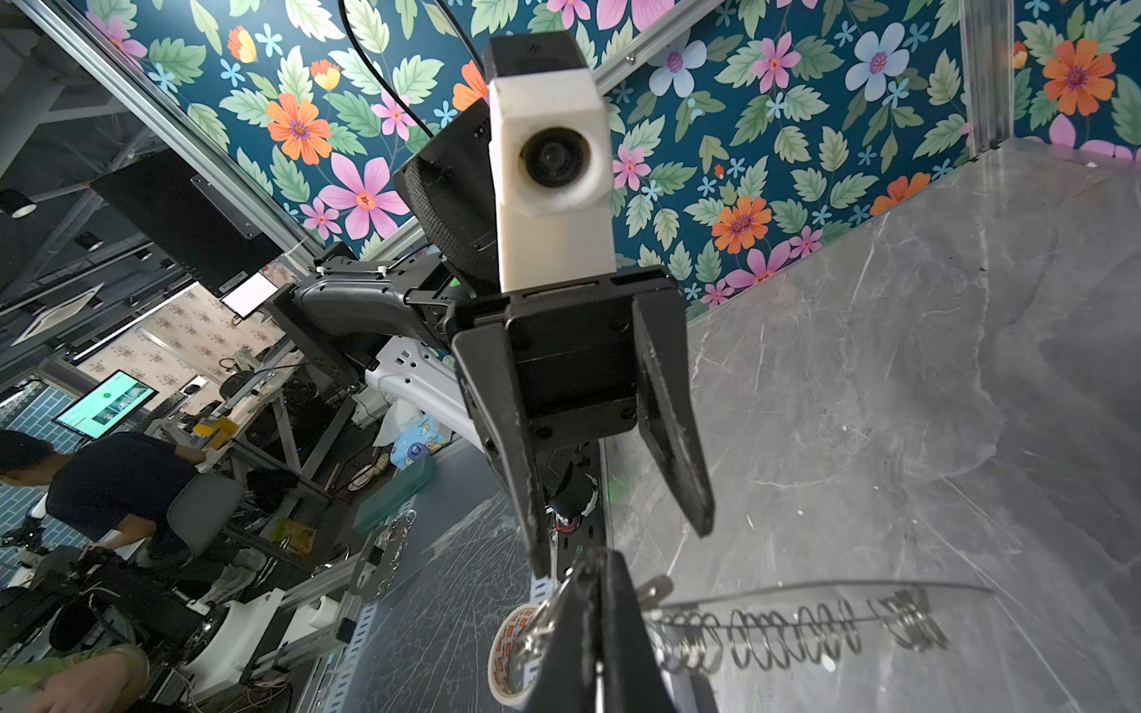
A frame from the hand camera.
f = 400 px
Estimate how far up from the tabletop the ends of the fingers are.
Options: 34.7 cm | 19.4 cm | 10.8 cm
34.7 cm
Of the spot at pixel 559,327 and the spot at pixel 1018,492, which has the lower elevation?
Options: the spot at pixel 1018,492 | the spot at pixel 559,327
the spot at pixel 1018,492
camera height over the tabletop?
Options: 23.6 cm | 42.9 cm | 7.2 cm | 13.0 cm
42.9 cm
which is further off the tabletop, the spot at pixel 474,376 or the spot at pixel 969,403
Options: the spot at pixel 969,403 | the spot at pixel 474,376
the spot at pixel 474,376
